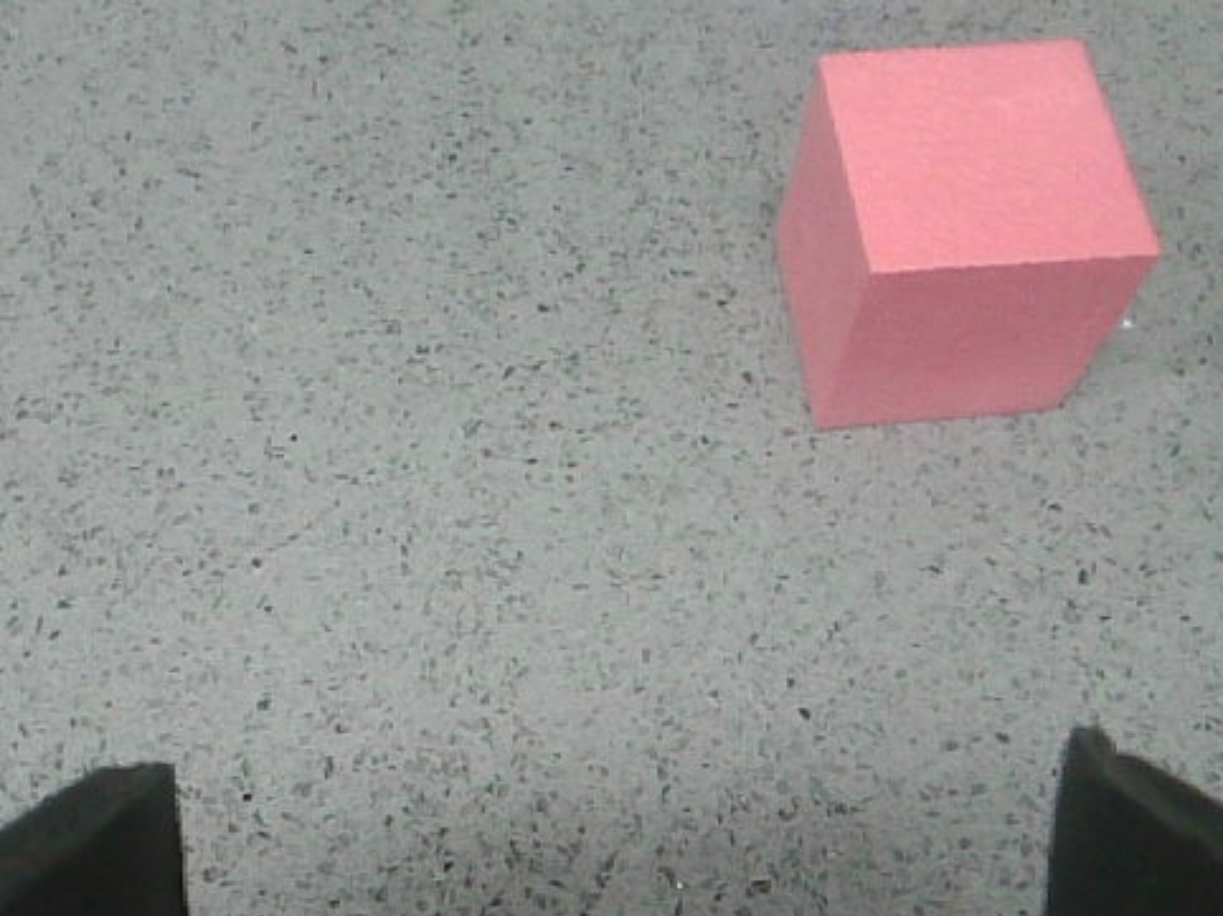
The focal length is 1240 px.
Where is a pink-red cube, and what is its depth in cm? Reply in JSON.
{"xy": [967, 239], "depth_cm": 24.8}
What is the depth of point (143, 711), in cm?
25.8
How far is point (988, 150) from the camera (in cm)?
25.8
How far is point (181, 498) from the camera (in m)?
0.28
